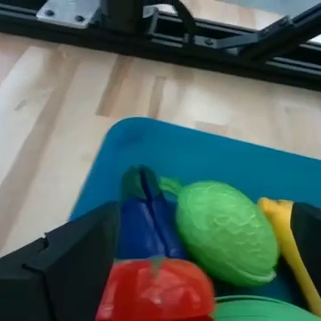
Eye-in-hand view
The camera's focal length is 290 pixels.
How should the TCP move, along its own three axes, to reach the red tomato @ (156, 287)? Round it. 2 cm to the left, 4 cm down and 0 cm forward
